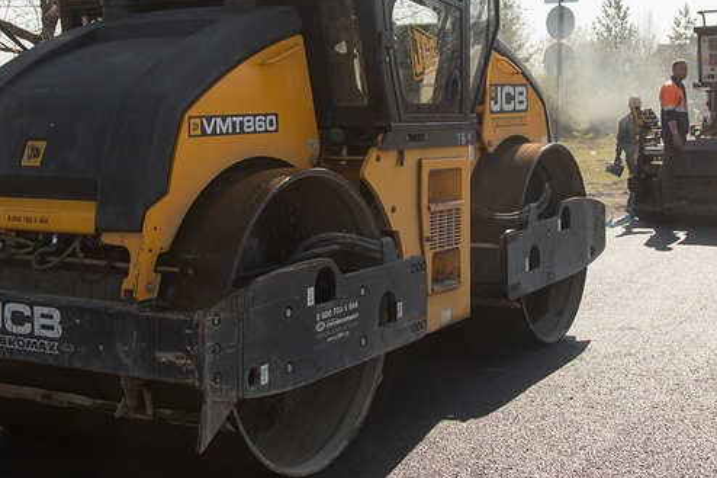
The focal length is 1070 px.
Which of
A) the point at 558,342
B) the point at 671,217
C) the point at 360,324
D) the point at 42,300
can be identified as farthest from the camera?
the point at 671,217

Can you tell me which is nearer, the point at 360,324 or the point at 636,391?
the point at 360,324

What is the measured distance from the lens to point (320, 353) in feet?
12.6

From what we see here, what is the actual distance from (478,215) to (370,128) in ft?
3.99

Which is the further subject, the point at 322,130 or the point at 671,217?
the point at 671,217

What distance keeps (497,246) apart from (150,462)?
1.97 metres

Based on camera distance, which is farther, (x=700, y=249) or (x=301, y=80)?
(x=700, y=249)

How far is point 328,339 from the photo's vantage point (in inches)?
152

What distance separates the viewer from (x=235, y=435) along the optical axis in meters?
3.79

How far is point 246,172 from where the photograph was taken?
391cm

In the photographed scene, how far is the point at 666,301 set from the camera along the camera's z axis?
7022 millimetres

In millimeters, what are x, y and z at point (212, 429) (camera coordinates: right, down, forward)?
(-452, 588, 3396)

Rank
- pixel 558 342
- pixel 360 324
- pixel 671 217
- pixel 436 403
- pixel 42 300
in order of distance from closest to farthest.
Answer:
pixel 42 300 → pixel 360 324 → pixel 436 403 → pixel 558 342 → pixel 671 217

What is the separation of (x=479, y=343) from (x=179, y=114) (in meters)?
2.93

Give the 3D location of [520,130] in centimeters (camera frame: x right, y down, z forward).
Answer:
(92, -62, 606)

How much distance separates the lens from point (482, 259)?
5.26 metres

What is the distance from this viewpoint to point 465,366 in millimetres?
5680

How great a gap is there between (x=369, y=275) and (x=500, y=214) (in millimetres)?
1488

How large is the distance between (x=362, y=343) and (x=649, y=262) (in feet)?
16.7

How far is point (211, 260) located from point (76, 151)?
61 centimetres

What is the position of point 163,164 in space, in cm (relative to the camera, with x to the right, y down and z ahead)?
(-63, -24, 350)

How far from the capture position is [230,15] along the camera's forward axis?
4.11 m

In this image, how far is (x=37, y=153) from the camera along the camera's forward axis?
366 cm
